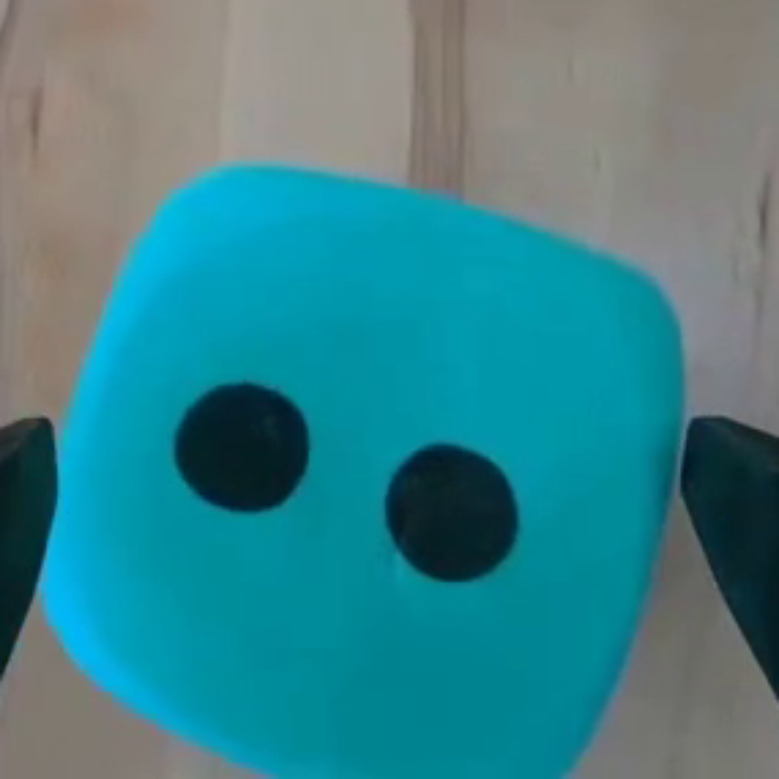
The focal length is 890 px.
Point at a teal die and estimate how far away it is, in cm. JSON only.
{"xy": [375, 425], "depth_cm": 11.4}
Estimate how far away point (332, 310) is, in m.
0.12
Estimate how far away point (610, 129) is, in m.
0.19
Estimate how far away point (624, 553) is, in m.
0.11
